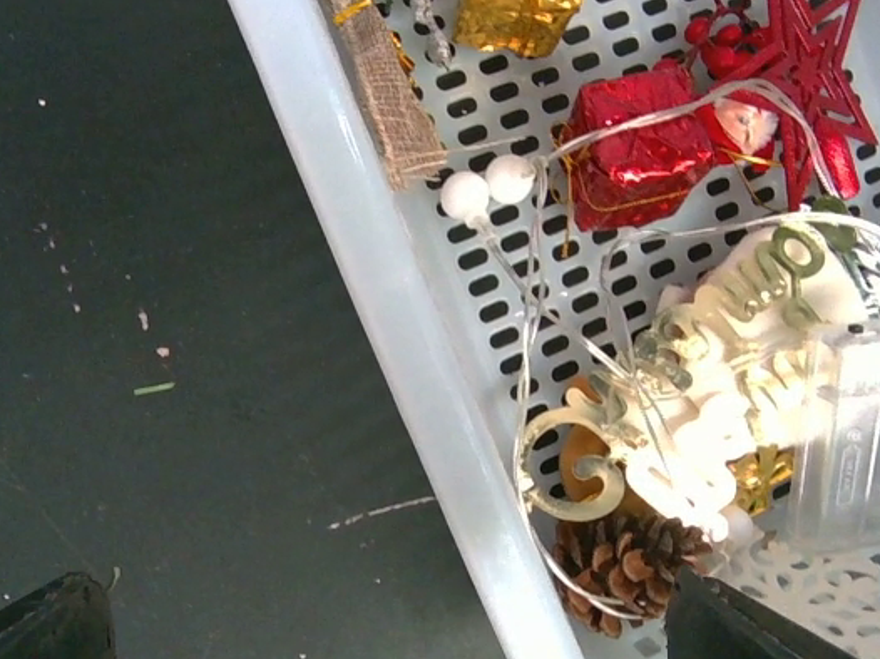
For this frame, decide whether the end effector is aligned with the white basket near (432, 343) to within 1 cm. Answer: no
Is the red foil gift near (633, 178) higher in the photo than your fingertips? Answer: yes
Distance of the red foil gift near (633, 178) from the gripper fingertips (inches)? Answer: 5.7 in
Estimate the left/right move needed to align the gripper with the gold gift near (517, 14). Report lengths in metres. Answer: 0.035 m to the right
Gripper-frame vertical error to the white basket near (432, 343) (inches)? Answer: 1.0 in up
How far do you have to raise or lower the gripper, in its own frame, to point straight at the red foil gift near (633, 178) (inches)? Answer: 1.7 in up
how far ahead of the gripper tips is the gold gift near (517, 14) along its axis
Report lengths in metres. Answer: 0.148 m
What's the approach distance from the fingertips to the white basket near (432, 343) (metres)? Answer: 0.038 m
